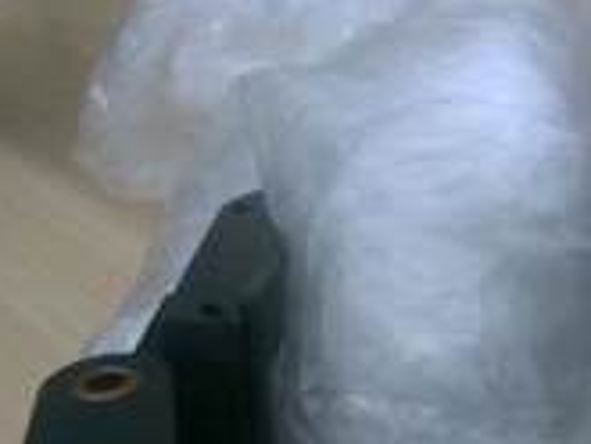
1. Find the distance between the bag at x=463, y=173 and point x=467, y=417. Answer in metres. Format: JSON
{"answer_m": 0.026}
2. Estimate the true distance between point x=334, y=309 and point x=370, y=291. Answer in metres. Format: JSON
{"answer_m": 0.004}
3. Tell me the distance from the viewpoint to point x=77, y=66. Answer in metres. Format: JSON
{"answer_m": 0.287}
